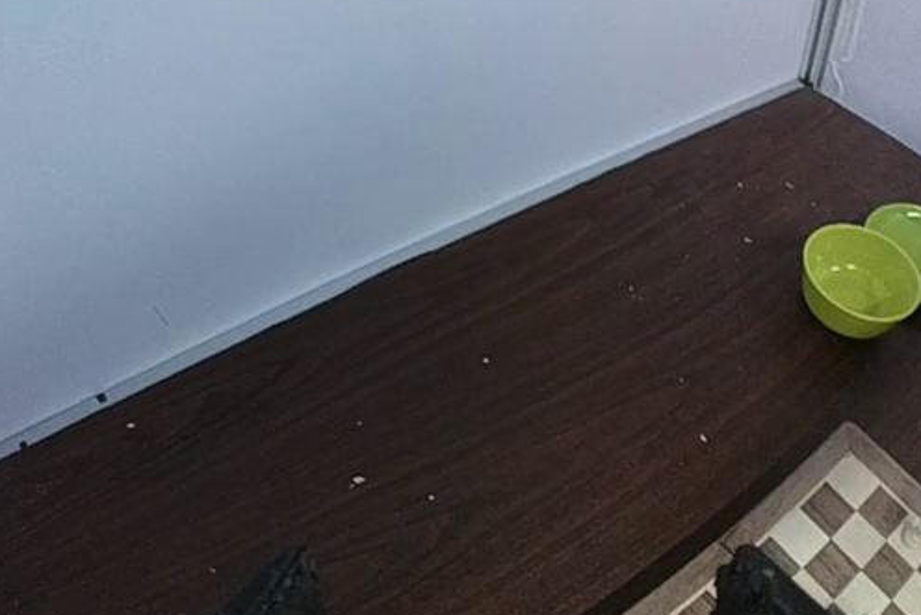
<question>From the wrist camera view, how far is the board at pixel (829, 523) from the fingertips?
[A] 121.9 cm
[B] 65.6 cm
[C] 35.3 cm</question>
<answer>C</answer>
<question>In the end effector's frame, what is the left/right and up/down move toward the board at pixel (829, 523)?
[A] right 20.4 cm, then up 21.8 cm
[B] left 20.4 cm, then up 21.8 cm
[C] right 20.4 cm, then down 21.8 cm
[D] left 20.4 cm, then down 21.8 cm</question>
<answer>C</answer>
